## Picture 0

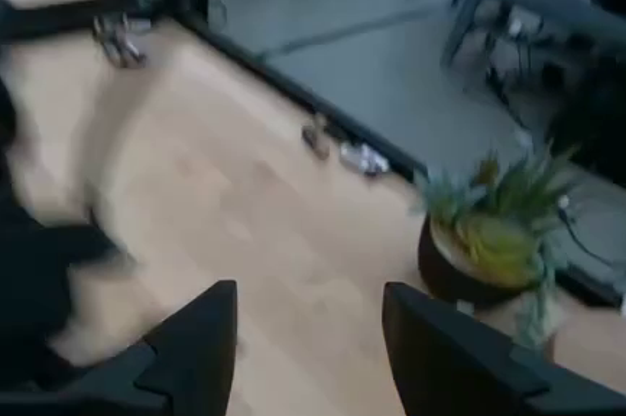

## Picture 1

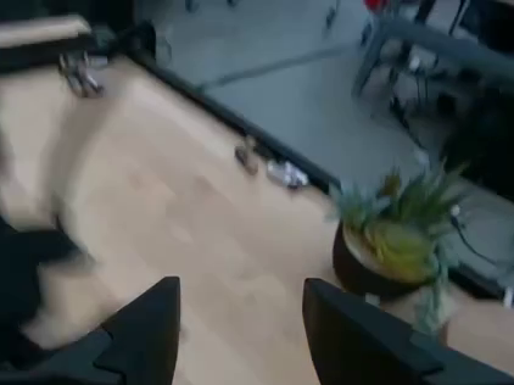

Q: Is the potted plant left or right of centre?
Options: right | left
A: right
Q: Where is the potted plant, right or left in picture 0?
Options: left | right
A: right
